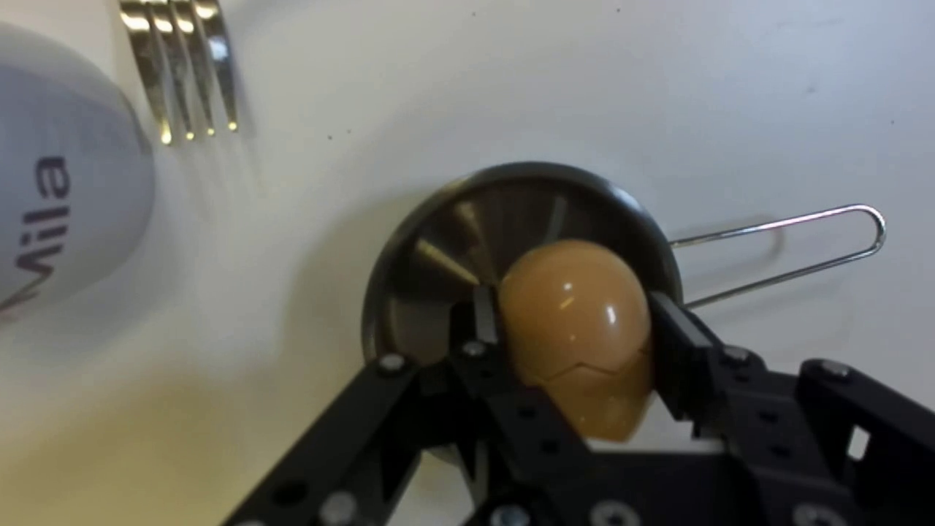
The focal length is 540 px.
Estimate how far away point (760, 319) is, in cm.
19.8
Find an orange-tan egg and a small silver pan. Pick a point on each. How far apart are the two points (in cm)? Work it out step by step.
Orange-tan egg: pixel (573, 291), depth: about 14.5 cm
Small silver pan: pixel (504, 208), depth: about 17.6 cm
Offset in the image plane: about 3.1 cm
Depth offset = 17.6 - 14.5 = 3.1 cm
Distance = sqrt(offset in the image plane^2 + depth offset^2) = sqrt(3.1^2 + 3.1^2) = 4.4 cm
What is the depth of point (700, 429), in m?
0.126
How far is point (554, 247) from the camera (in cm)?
15.7
